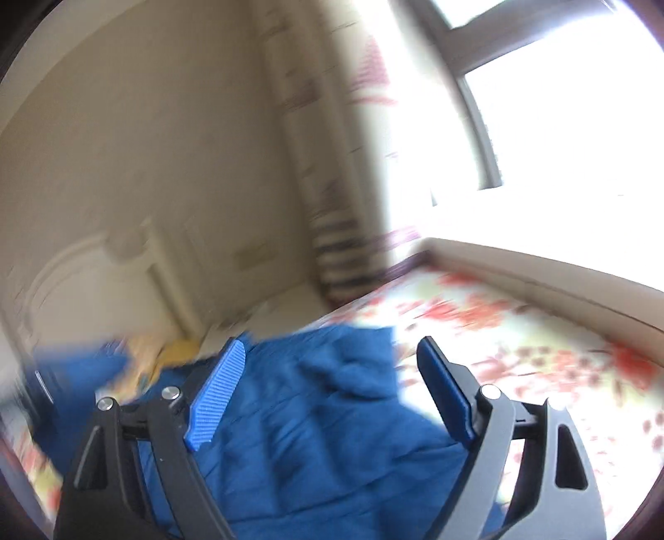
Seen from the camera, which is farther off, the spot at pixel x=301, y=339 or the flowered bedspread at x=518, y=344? the spot at pixel x=301, y=339
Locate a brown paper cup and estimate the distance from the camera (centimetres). not in view
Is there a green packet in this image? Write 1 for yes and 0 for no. 0
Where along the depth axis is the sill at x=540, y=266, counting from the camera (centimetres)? 22.3 centimeters
